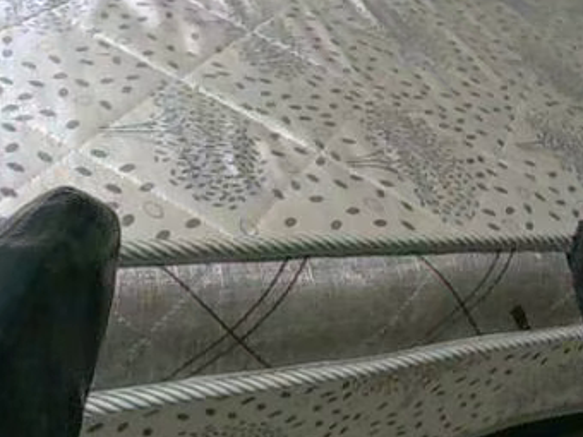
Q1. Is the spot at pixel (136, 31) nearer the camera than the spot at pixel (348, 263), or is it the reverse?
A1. the spot at pixel (348, 263)

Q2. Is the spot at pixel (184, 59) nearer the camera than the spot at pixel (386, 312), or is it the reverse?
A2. the spot at pixel (386, 312)

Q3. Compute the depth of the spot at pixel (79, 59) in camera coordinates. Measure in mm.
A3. about 411 mm

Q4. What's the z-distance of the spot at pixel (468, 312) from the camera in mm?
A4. about 414 mm

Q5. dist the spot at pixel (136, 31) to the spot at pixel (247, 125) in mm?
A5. about 107 mm

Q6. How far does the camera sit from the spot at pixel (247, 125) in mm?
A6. about 414 mm

